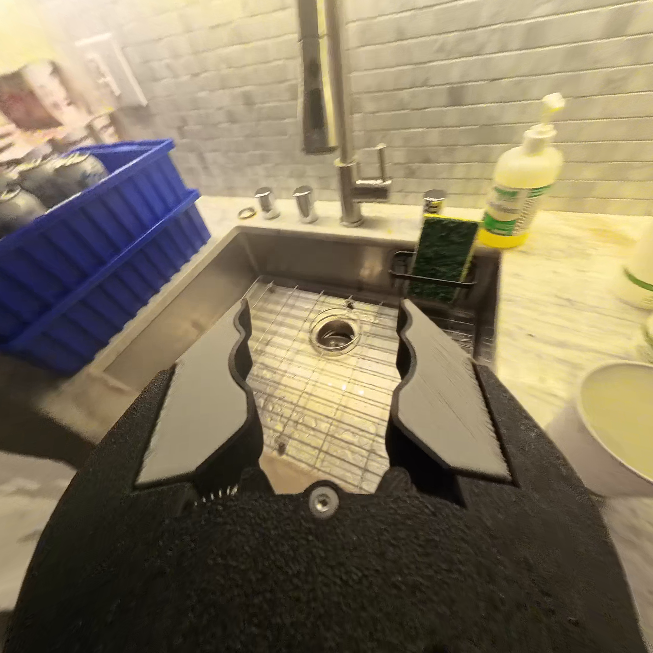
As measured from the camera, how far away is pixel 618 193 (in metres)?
0.441

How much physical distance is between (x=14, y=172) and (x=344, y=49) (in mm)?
536

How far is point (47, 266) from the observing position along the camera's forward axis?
0.375 metres

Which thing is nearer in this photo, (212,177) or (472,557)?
(472,557)

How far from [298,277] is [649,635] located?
707 millimetres

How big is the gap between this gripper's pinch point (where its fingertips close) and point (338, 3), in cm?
43.5

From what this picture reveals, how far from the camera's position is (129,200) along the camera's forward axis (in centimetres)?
45.7

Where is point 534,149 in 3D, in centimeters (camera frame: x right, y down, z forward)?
(27.5, -23.5, 36.3)

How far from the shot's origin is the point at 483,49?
0.381 metres

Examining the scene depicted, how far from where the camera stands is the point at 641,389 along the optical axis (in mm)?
206

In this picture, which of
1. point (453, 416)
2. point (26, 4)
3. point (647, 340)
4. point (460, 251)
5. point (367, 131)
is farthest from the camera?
point (26, 4)

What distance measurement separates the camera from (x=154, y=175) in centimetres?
49.1

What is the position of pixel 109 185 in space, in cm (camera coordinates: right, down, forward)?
(-33.3, -21.6, 42.0)

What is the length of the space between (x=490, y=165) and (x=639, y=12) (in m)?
0.196

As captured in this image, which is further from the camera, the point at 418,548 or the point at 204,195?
the point at 204,195

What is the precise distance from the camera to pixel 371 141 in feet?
1.718

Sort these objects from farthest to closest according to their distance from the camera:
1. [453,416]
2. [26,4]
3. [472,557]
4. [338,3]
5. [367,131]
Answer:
[26,4], [367,131], [338,3], [453,416], [472,557]

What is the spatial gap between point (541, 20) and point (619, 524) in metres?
0.561

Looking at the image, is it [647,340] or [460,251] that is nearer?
[647,340]

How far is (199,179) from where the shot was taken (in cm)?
75.7

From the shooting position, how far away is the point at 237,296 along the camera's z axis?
2.398 ft

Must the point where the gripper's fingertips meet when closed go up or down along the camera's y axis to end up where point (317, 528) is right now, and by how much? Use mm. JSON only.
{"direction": "down", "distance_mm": 51}

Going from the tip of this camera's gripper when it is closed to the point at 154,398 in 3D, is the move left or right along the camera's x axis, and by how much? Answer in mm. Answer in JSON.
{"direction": "left", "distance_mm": 49}

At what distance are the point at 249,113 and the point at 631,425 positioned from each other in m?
0.747

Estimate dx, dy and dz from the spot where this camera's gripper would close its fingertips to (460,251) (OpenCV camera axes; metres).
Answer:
(0.230, -0.115, 0.318)

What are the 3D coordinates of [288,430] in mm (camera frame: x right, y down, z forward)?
(-69, 191, 503)

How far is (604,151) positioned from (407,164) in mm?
291
